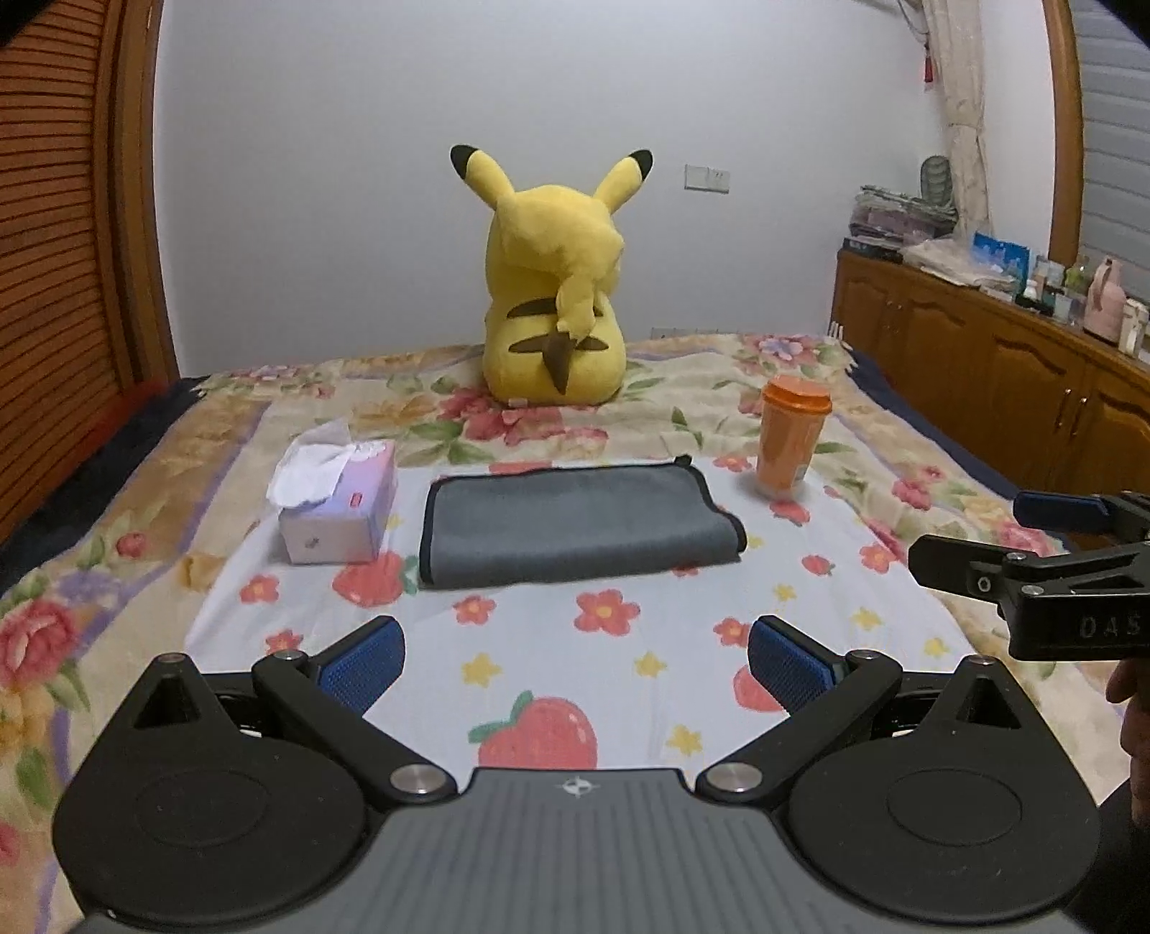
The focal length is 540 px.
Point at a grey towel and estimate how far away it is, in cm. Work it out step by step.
Position in the image: (576, 521)
Edges: (422, 536), (723, 510)
Size in the image = sqrt((723 - 422)^2 + (536 - 510)^2) = 302 px
True size ≈ 29.6 cm
Distance = focal length * true size / size in the image = 540 * 29.6 / 302 = 52.9 cm
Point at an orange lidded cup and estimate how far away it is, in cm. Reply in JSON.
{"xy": [791, 446], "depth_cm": 55.3}
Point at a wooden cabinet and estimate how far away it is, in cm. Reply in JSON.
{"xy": [1007, 374], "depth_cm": 107.8}
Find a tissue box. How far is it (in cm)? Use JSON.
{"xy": [338, 504], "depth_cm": 44.7}
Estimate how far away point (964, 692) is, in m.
0.071
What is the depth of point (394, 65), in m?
1.198
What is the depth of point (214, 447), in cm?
64.7
